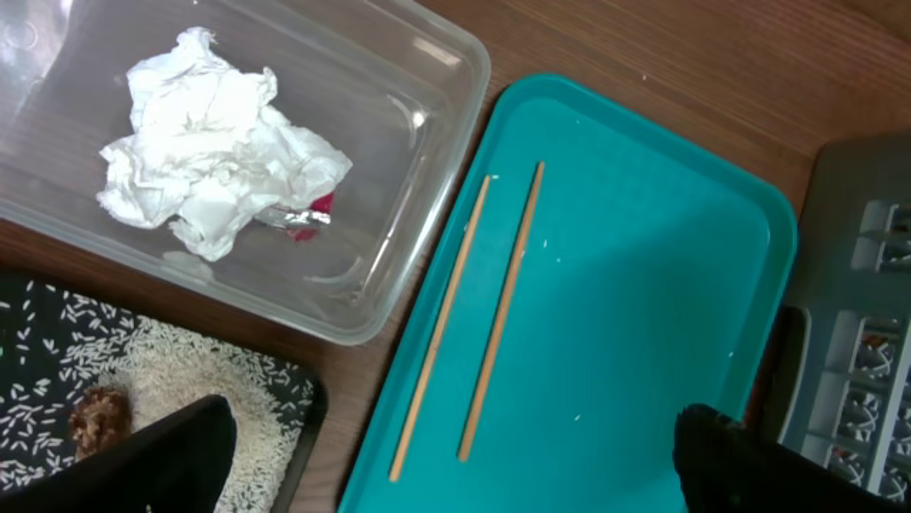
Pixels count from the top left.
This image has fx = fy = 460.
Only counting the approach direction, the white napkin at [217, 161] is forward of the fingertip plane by 0.198 m.
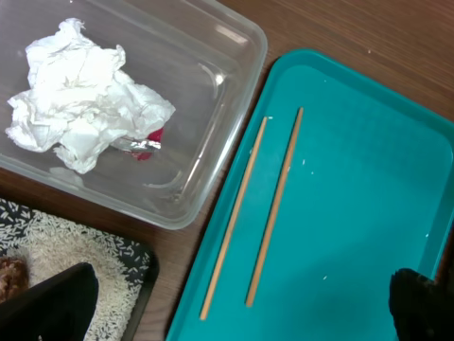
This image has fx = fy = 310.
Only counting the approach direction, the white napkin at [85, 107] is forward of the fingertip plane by 0.198 m.
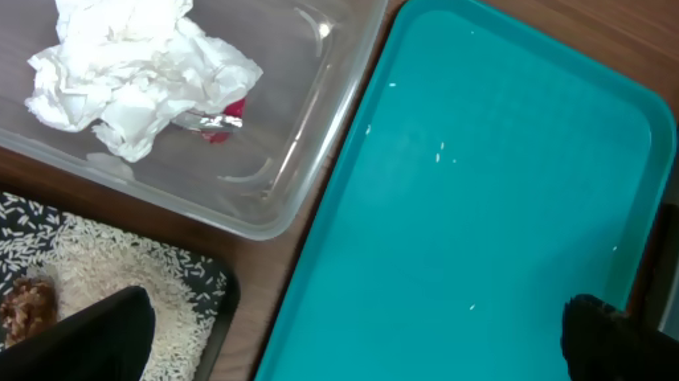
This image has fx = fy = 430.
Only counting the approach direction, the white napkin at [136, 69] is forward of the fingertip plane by 0.198 m.
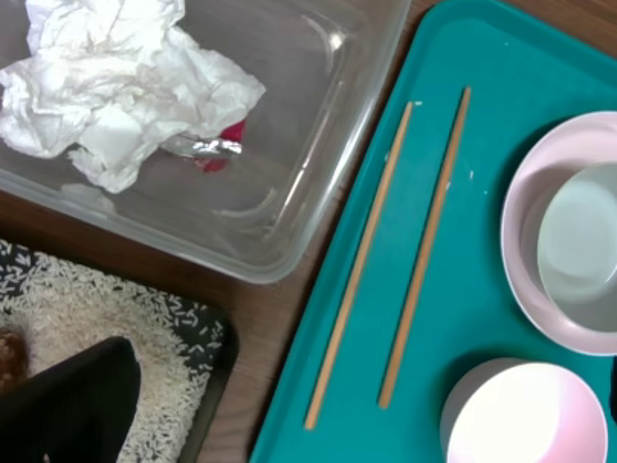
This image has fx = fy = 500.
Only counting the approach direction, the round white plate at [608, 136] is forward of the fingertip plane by 0.298 m.
